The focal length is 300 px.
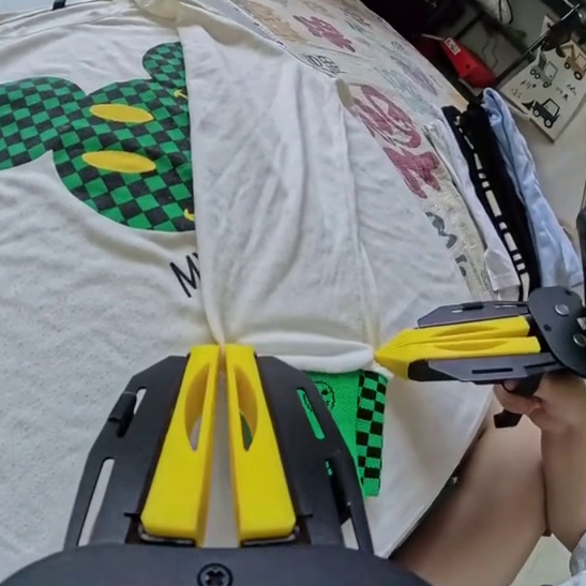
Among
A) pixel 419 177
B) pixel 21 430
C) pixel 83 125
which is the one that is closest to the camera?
pixel 21 430

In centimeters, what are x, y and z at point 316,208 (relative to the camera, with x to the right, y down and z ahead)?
(2.5, -8.4, 30.2)

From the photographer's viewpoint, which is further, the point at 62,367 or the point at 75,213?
the point at 75,213

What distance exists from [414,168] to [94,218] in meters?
0.516

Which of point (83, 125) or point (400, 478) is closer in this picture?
point (83, 125)

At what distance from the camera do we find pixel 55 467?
0.127 metres

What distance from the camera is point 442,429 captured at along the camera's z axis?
315mm

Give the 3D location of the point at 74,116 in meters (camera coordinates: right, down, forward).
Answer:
(-0.192, -0.181, 0.212)

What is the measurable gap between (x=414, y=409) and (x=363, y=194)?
0.810 ft

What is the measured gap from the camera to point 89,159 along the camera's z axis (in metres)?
0.206

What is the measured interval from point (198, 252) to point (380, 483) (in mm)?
246

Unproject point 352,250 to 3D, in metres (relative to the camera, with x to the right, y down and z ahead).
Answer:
(0.061, -0.044, 0.309)

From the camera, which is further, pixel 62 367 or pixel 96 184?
pixel 96 184

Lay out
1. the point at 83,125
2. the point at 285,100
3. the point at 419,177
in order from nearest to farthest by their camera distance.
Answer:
the point at 83,125, the point at 285,100, the point at 419,177

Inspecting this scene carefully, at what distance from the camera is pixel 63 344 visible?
0.513ft

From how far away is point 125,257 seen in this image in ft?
0.646

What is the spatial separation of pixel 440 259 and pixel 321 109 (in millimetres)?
251

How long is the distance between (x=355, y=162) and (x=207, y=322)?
28.8cm

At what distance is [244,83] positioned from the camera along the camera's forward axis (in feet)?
1.027

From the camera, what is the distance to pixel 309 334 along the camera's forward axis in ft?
0.808

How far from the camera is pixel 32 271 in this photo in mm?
159

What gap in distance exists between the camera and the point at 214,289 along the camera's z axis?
8.46 inches

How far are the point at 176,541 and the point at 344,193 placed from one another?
1.124 ft
